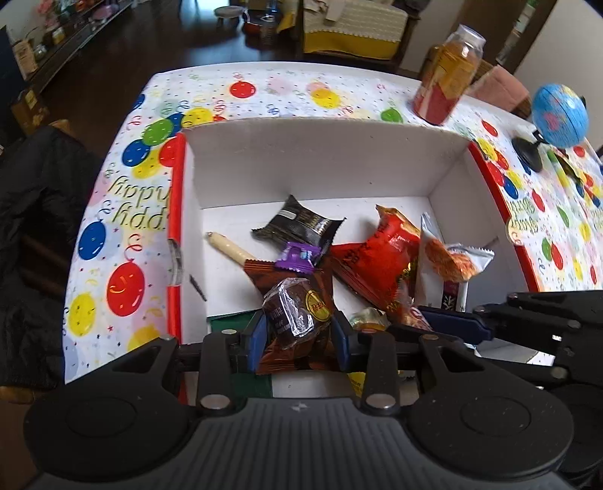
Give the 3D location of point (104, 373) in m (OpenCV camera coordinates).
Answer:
(-0.055, 0.034, 0.060)

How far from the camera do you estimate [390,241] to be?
0.224m

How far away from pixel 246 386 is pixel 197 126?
205 mm

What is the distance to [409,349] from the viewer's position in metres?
0.093

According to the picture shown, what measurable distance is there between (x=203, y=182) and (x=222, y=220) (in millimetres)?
47

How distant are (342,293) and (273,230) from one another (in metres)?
0.087

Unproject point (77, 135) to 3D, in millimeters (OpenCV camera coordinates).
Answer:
(-1316, -685, 1183)

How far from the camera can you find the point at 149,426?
4.6cm

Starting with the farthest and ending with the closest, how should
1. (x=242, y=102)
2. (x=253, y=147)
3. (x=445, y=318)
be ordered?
1. (x=242, y=102)
2. (x=253, y=147)
3. (x=445, y=318)

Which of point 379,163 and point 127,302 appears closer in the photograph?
point 127,302

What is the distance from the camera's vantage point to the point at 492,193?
0.718 feet

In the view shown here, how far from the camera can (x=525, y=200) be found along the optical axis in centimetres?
37.8

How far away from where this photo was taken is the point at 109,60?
1.561 metres

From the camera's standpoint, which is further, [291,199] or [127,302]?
[291,199]

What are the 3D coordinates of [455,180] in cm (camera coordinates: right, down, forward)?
(17.5, -7.9, 27.3)

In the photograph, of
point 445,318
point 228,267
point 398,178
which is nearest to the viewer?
point 445,318

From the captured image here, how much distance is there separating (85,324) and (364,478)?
28.0cm

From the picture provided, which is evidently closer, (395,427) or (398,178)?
(395,427)

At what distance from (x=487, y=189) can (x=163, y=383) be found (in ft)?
0.945

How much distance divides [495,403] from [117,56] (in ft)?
9.186

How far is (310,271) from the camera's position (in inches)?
8.41

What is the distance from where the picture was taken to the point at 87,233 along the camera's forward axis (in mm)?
247

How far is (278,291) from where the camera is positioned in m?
0.150
